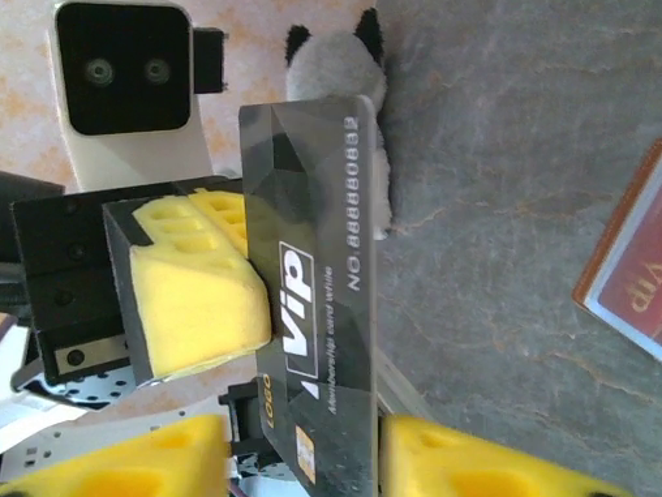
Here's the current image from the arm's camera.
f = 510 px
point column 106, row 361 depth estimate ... 17.8 cm
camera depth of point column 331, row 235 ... 8.8 cm
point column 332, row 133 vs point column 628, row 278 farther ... Point column 628, row 278
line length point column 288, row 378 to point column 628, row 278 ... 23.5 cm
